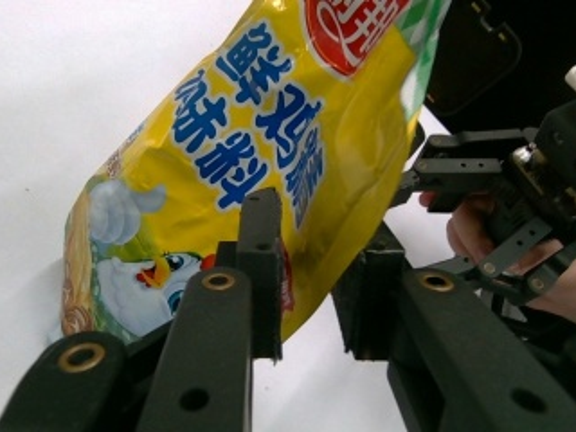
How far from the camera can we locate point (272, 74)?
0.428ft

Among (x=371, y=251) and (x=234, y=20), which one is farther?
(x=234, y=20)

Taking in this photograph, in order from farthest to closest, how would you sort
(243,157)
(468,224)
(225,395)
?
(468,224) → (243,157) → (225,395)

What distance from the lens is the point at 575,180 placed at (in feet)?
0.62

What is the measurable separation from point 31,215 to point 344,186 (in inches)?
7.23

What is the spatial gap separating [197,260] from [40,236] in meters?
0.12

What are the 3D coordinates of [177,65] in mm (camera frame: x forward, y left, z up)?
(314, 91, 123)

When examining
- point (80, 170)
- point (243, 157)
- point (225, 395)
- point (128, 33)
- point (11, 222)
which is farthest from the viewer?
point (128, 33)

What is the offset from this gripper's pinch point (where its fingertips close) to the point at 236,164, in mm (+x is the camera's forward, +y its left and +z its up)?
(21, 20, 20)

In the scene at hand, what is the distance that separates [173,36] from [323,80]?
265mm

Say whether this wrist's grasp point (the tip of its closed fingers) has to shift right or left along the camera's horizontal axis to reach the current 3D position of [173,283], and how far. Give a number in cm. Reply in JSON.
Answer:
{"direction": "left", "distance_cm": 4.1}

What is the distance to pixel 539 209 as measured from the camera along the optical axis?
208 millimetres

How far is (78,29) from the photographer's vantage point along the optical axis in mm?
271

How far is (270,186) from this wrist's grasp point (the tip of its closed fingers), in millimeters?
14

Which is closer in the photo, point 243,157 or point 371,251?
point 371,251

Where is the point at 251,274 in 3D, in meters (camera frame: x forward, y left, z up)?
(0.077, 0.007, -0.012)

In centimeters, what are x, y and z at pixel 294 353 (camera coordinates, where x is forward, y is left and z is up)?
(25.2, -0.4, -8.9)

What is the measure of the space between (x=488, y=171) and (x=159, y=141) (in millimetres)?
178

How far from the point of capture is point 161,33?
32.1cm

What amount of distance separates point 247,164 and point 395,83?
2.65 inches

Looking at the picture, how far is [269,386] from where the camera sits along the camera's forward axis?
0.757 ft

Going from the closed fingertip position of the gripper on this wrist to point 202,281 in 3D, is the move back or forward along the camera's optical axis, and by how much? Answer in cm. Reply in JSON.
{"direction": "back", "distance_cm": 4.1}

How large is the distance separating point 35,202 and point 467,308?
0.21m

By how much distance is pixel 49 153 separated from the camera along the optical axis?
0.22 m

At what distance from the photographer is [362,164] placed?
80mm

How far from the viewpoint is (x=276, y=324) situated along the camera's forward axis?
0.08 meters
